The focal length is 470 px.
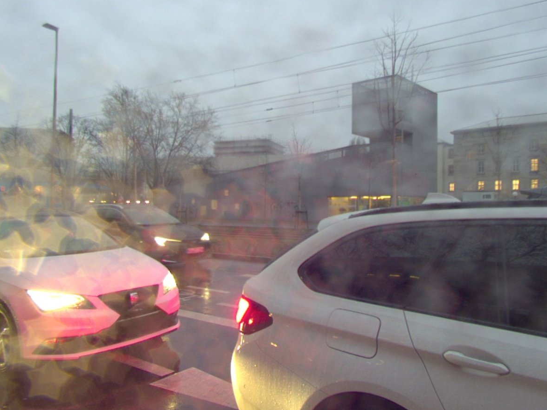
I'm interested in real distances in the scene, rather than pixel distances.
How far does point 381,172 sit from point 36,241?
39998 millimetres

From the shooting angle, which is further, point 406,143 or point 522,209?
point 406,143

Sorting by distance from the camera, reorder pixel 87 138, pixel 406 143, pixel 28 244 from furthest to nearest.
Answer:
1. pixel 87 138
2. pixel 406 143
3. pixel 28 244

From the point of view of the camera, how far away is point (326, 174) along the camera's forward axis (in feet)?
156

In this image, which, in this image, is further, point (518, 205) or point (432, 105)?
point (432, 105)

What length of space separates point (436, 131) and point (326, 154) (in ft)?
40.0

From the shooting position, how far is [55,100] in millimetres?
19196

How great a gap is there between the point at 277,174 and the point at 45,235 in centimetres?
4617

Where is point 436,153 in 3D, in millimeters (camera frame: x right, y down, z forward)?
(17084, -5320, 49323)

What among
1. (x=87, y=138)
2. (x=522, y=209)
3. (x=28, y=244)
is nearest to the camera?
(x=522, y=209)

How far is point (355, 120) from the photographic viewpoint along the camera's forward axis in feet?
149

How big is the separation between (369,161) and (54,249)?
40296 millimetres

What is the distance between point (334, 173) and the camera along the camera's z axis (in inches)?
1842

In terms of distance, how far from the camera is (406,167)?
44.1 m

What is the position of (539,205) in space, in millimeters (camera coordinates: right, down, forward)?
(1024, 1, 1823)

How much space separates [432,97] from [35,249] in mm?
48743

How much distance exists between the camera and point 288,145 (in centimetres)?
2636

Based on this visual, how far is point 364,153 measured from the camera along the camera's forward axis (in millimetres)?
44538

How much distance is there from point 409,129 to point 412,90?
3511cm

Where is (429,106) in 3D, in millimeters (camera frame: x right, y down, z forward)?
(16032, -9829, 48100)

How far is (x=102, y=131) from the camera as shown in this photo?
205 ft

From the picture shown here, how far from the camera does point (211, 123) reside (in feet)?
253
